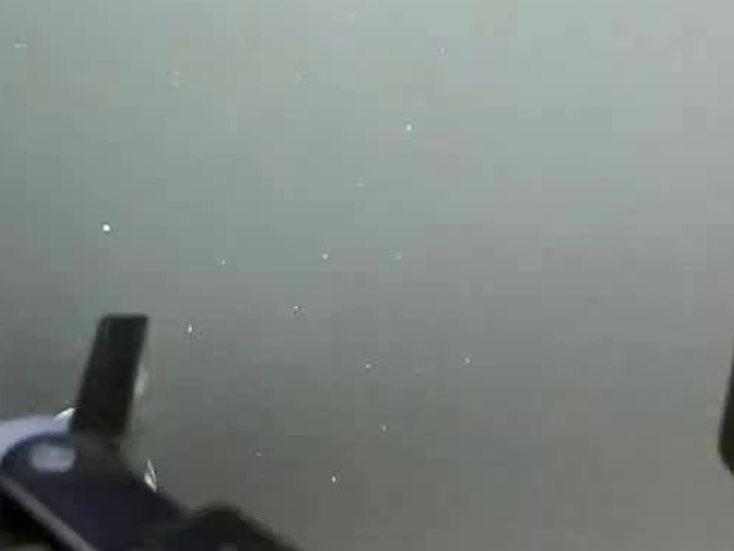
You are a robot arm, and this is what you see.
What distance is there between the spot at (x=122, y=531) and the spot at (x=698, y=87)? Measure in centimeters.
Roughly 48.7 cm.
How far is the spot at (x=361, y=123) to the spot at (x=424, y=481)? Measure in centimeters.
Roughly 17.6 cm.
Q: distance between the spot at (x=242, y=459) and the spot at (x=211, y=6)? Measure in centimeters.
Roughly 20.7 cm.
